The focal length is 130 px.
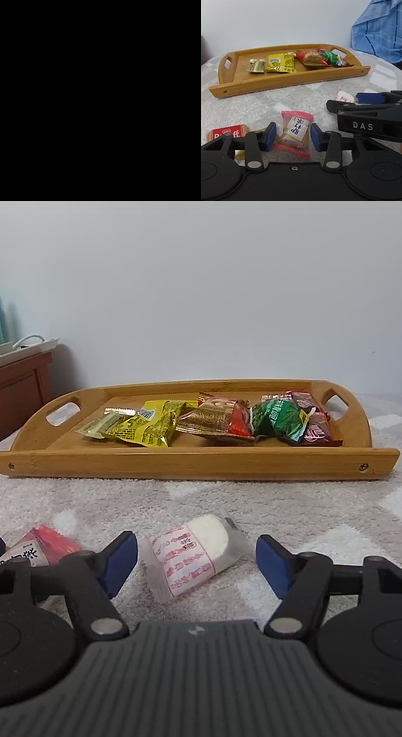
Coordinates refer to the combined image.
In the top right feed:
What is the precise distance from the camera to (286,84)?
0.262 meters

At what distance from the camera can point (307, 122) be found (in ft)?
0.518

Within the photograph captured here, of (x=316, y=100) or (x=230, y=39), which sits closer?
(x=316, y=100)

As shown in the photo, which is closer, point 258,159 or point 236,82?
point 258,159

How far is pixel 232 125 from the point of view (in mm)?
183

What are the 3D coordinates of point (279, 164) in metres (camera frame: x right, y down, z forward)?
(-0.011, 0.034, 0.064)

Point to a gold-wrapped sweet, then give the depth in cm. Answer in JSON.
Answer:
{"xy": [239, 154], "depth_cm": 13.1}

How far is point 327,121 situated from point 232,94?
7.06 inches

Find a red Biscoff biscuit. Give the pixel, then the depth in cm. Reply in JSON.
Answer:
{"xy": [237, 129], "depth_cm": 17.0}

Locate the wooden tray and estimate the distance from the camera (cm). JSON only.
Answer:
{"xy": [286, 84], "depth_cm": 26.2}

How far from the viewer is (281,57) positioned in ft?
1.064

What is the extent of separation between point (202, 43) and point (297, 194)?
0.713m

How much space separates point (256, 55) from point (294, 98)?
0.872 feet

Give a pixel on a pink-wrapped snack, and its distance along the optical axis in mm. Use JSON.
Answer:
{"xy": [296, 131], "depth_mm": 146}

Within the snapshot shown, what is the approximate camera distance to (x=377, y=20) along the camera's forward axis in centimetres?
60.7

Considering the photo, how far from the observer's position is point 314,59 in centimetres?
29.2

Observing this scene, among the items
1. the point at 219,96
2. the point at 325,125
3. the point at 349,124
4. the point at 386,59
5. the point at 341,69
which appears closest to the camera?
the point at 349,124

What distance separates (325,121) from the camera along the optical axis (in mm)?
200

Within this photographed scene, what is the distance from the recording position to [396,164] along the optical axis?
0.173 ft

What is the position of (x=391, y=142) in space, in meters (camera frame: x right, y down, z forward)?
(0.141, 0.068, 0.168)

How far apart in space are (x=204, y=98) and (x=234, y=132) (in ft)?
0.479
